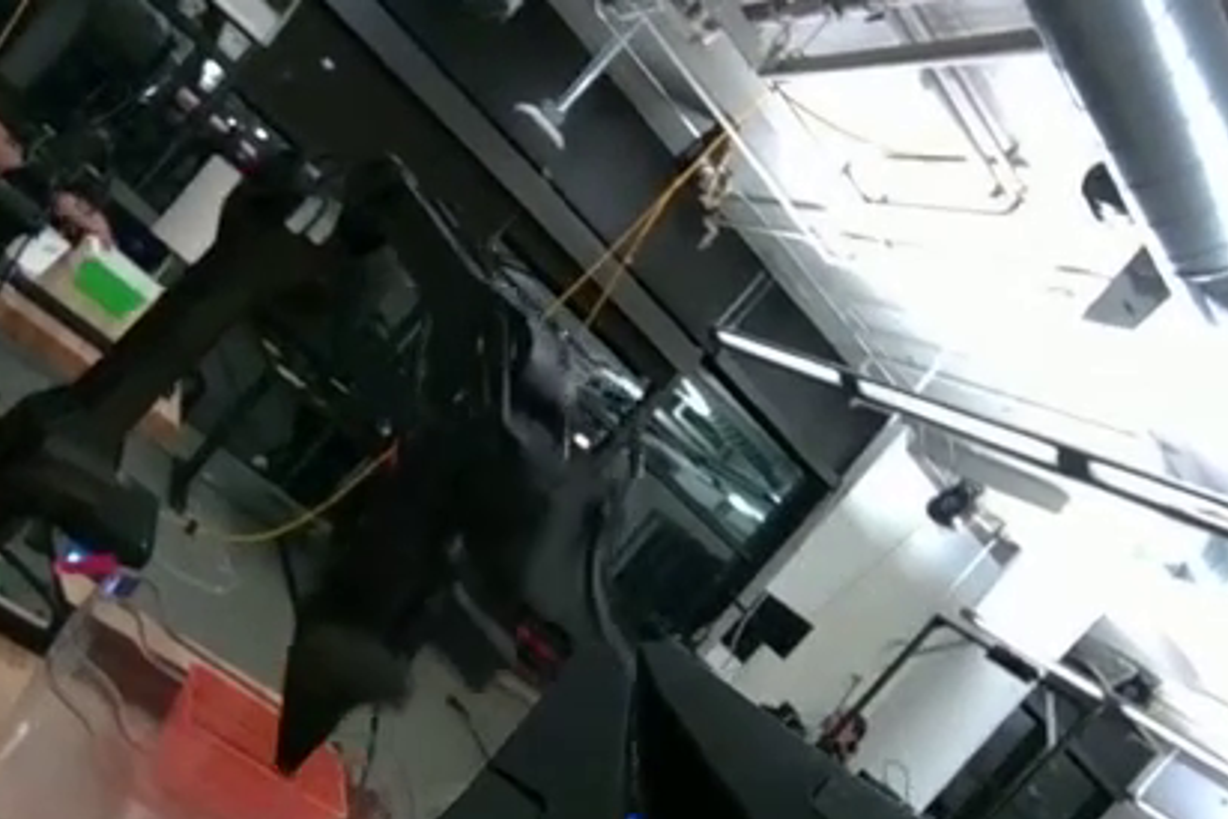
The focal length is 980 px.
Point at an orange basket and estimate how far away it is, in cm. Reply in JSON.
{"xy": [216, 775], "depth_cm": 73.8}
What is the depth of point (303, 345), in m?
3.868
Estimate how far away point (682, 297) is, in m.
4.706
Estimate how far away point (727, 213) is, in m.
4.478
